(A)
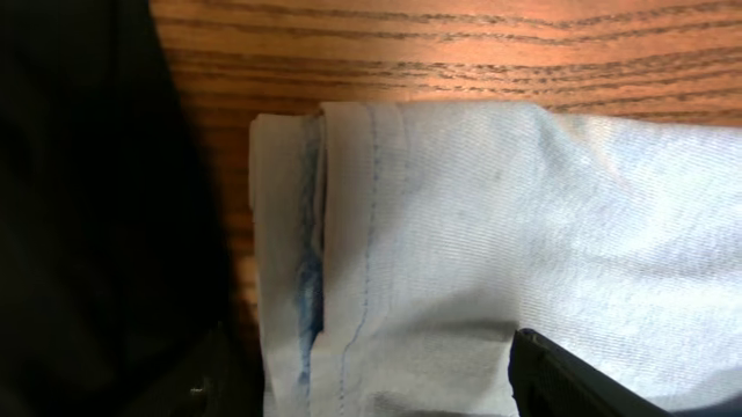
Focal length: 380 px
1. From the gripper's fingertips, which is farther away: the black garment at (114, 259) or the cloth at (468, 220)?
The black garment.
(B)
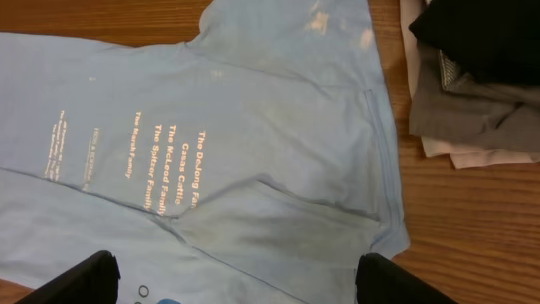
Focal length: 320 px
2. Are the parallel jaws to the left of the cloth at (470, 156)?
Yep.
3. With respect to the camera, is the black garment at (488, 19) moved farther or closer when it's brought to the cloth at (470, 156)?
Farther.
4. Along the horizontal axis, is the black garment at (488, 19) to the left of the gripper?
Nope.
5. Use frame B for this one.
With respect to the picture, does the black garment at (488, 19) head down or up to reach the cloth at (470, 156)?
Down.
